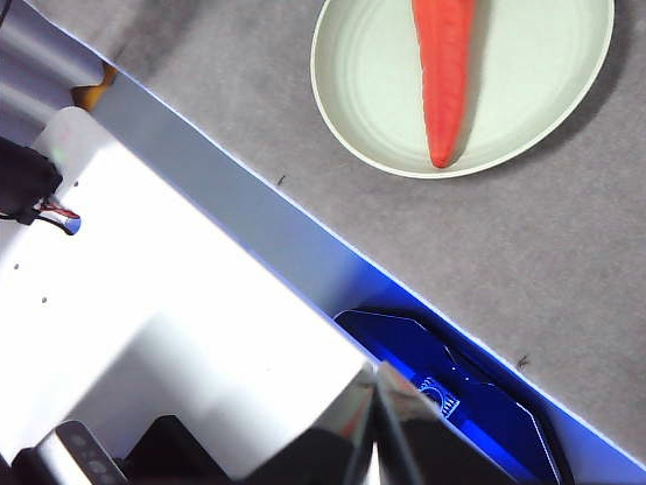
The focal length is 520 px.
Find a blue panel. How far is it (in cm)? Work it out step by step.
Pixel: (461, 391)
Edges: (358, 310), (561, 475)
Size in the image = √((561 - 358)² + (475 - 310)²) = 262 px
True size ≈ 47.6 cm
Depth = focal length · true size / size in the image = 520 · 47.6 / 262 = 94.5 cm
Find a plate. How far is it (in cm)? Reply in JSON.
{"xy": [531, 105], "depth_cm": 34.0}
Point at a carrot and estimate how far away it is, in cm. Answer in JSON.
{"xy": [443, 82], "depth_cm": 34.0}
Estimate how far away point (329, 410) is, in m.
0.105
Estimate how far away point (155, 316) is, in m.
0.415
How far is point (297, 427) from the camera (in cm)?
36.0
